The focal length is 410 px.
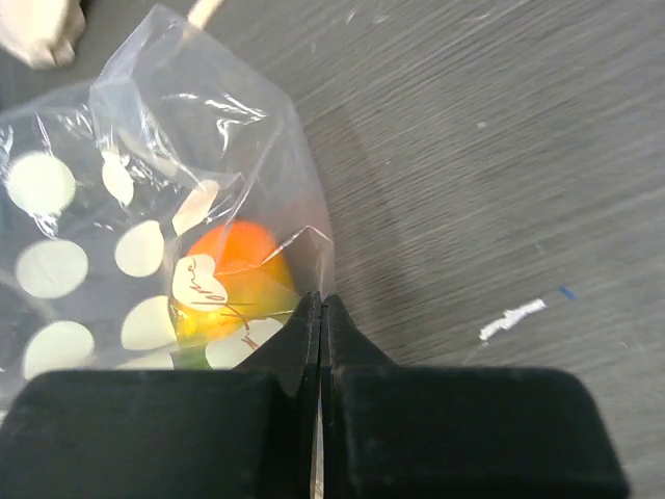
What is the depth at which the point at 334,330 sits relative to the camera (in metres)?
0.105

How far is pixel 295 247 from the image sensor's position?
0.216m

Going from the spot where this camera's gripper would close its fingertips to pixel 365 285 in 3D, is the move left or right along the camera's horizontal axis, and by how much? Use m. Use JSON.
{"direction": "right", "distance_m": 0.022}

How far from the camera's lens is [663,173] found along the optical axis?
16.4 cm

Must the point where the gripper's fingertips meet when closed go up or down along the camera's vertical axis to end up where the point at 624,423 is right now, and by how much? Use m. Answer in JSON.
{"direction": "down", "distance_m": 0.051}

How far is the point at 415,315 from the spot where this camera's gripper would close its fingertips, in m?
0.067

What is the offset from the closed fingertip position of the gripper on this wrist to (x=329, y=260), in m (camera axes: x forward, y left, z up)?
(0.068, -0.004, 0.015)

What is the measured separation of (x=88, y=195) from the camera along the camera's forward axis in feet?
0.894

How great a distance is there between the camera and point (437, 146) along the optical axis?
0.199m

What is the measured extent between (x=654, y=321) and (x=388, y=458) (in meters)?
0.183

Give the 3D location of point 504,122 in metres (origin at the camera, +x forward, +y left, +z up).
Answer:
(0.188, -0.082, 0.061)

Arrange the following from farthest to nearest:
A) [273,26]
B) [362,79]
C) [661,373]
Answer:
[273,26], [362,79], [661,373]

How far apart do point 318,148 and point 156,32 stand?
155 millimetres

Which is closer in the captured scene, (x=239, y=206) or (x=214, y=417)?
(x=214, y=417)

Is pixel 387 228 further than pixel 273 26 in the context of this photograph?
No

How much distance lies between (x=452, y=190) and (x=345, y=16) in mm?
116

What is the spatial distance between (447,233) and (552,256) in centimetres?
4.6

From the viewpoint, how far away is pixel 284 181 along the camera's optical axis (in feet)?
0.754

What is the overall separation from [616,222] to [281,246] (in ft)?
0.496

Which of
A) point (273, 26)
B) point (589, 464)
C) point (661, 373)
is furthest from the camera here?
point (273, 26)

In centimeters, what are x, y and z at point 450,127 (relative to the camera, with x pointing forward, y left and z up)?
(19.8, -6.0, 6.2)

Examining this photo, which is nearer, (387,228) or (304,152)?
(387,228)

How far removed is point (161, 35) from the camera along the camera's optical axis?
275mm

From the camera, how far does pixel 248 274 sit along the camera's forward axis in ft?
0.618

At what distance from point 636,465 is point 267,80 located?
257 mm

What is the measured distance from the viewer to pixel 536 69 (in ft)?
0.605

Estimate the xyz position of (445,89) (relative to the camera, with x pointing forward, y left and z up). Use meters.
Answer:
(0.200, -0.058, 0.081)
